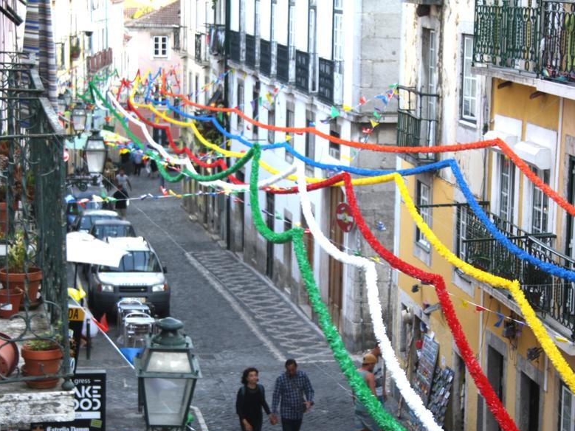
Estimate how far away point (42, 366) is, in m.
7.836
